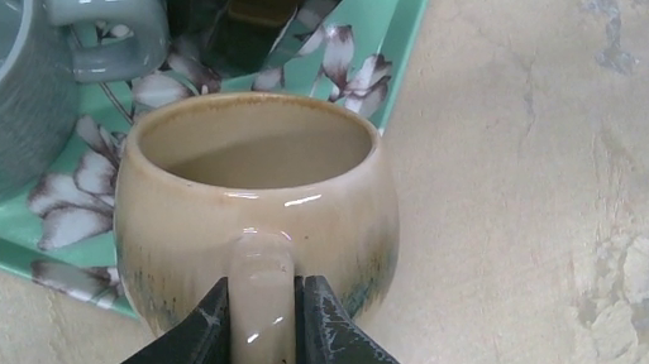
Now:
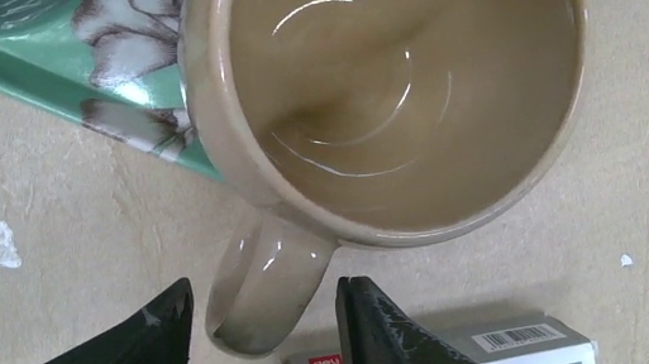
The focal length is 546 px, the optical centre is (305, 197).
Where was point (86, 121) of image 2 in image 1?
[35, 278]
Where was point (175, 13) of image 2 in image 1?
[111, 192]
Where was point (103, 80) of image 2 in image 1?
[49, 245]
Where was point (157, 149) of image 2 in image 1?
[95, 299]
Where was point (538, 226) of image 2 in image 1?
[409, 351]
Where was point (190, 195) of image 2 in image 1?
[118, 339]
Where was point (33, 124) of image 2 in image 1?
out of view
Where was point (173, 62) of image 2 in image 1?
[109, 229]
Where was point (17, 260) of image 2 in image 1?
out of view
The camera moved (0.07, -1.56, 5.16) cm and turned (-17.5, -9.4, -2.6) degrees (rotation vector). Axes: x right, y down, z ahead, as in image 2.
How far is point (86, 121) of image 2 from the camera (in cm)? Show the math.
Same point in image 1: (35, 278)
Lens distortion: small
With the camera's turn undone = (35, 278) rotated by (17.5, 9.4, 2.6) degrees = (139, 100)
Disparity in x = 139 - 86 = 53 px
Pixels from centre = 139 - 305 = -166 px
Depth = (focal length · move right - pixels from centre · move ahead) / disparity = (546 · 0.07 - (-166) · 5.16) / 53 = (38.22 - (-856.56)) / 53 = 894.78 / 53 = 16.9 cm
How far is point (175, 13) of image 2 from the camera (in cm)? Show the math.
Same point in image 1: (111, 192)
Lens distortion: small
With the camera's turn undone = (111, 192) rotated by (17.5, 9.4, 2.6) degrees = (205, 16)
Disparity in x = 205 - 175 = 30 px
Pixels from centre = 205 - 305 = -100 px
Depth = (focal length · move right - pixels from centre · move ahead) / disparity = (546 · 0.07 - (-100) · 5.16) / 30 = (38.22 - (-516)) / 30 = 554.22 / 30 = 18.5 cm
